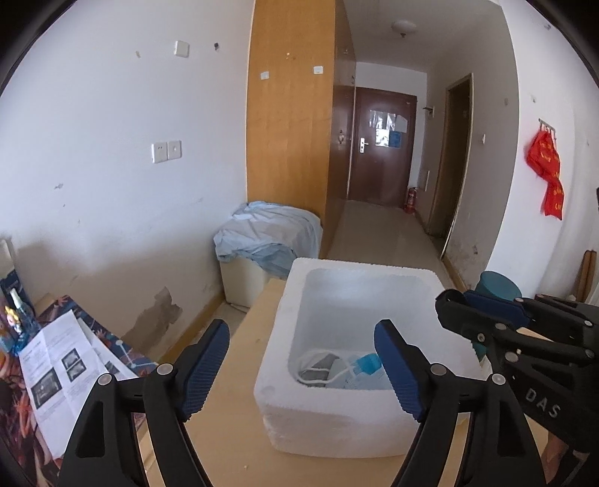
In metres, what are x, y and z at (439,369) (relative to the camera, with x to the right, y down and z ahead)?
(0.053, 0.041, 0.069)

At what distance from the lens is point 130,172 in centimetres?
64.3

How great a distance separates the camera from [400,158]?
326.9cm

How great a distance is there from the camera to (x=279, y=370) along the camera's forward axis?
14.1 cm

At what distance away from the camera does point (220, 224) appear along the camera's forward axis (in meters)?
1.349

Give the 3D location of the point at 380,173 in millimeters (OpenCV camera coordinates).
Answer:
(1334, -1449, 3489)

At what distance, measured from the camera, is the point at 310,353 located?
299 mm

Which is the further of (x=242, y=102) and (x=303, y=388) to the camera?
(x=242, y=102)

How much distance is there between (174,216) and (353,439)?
1.087m

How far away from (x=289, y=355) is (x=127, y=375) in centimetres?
29.9

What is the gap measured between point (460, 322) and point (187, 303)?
4.174ft

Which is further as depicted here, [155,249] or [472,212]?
[472,212]

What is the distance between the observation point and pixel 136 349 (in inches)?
30.67

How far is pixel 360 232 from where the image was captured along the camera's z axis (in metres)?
2.656

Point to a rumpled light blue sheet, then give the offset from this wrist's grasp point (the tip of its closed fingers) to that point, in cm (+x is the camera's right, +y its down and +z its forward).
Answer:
(270, 232), offset (-17.2, -19.1, 115.0)

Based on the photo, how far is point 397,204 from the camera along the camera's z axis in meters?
3.659

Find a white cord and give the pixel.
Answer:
[318, 362]

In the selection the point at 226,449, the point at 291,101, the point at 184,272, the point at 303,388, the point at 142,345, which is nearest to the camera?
the point at 303,388

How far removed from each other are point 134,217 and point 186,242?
36.9 cm
